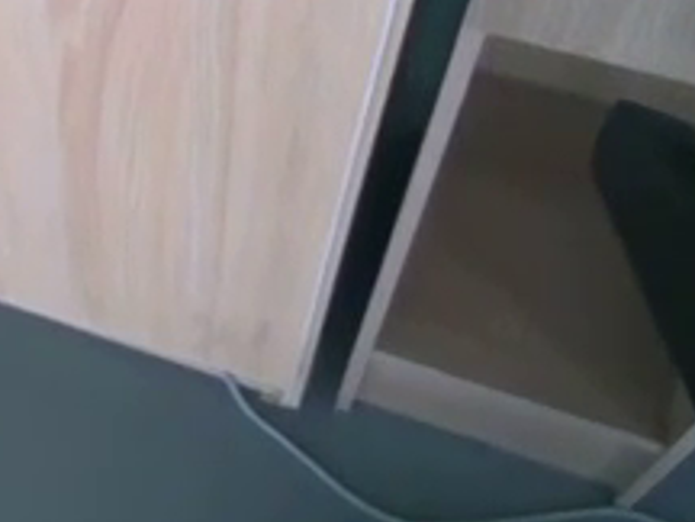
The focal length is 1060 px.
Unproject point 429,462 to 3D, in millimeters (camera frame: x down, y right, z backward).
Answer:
(196, 71, -1111)

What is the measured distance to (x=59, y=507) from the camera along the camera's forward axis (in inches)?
39.36

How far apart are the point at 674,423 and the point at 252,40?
55.0 centimetres

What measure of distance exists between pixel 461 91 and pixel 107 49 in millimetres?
231

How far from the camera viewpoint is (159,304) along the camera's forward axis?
0.944m

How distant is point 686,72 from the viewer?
64.1 centimetres

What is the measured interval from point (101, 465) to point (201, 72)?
489 mm

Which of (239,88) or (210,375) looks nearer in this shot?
(239,88)

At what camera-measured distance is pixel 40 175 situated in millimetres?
823

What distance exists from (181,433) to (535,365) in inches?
13.28

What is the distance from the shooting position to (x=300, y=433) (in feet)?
3.602

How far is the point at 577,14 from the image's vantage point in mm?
627

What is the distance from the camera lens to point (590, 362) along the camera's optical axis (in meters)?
1.057

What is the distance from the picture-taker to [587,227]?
1137mm

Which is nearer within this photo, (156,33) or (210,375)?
(156,33)

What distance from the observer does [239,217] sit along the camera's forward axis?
32.09 inches

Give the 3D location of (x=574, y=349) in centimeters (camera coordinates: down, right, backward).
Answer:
(7.9, 19.5, -106.0)

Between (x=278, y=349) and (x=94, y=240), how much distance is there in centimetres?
19.3

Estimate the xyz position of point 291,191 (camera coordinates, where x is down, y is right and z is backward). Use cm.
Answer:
(-4.9, -4.3, -77.9)

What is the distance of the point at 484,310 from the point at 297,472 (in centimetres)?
23.6
